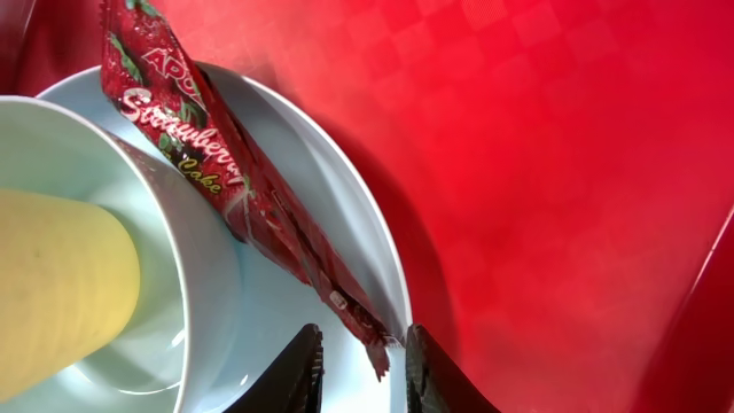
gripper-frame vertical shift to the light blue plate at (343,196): Up: 0.9 inches
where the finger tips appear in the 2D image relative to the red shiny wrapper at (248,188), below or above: Below
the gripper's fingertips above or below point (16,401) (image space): Above
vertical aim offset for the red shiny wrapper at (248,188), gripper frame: Up: 1.2 inches
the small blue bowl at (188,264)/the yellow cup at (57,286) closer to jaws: The small blue bowl
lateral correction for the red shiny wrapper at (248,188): Left
